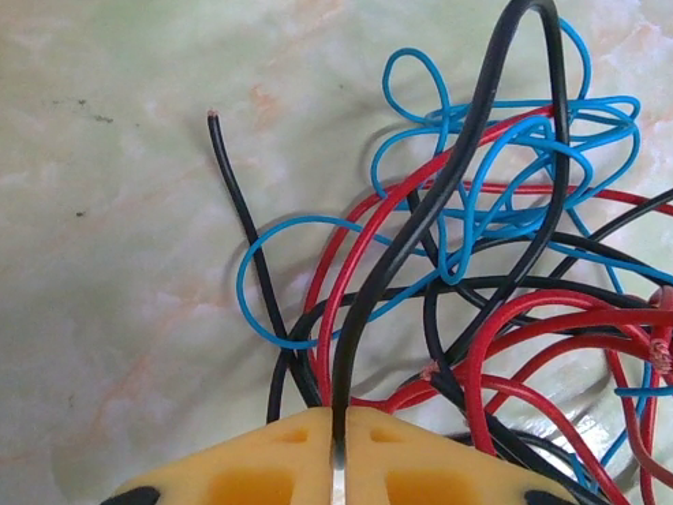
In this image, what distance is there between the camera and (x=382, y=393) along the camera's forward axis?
165mm

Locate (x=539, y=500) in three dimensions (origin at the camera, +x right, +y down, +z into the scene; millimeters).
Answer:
(24, 29, 64)

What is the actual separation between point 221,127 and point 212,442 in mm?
94

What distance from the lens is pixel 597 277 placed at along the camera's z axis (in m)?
0.184

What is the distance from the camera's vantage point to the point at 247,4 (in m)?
0.175

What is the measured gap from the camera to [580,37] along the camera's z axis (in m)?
0.182

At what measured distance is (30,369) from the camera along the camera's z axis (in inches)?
5.80

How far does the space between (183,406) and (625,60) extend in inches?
7.80

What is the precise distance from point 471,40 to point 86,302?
154mm

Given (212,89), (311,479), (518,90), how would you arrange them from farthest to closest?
1. (518,90)
2. (212,89)
3. (311,479)

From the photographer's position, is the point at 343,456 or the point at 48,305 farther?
the point at 48,305

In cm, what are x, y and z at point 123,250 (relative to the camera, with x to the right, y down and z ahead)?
(-6.2, -0.1, 15.6)

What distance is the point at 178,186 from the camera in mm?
162

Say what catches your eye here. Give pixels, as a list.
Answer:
- black cable (346, 344)

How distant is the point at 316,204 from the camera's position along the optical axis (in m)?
0.169

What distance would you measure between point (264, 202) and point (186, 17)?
66 mm

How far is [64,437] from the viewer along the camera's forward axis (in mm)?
146

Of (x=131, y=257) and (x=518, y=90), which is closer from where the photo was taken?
(x=131, y=257)
